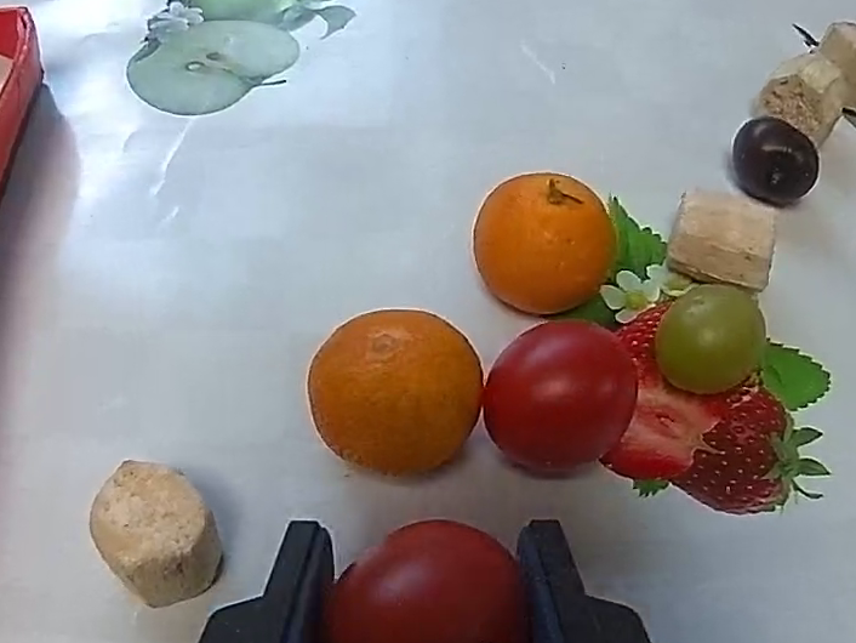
If the picture were mirrored vertically, on which side of the green grape at <711, 340> would the dark red tomato at <563, 390> show up, left or right? Answer: Left.
Seen from the camera, in which direction would pushing the dark red tomato at <563, 390> sideways never bring it nearer to the green grape at <711, 340>: right or left? Answer: Left.
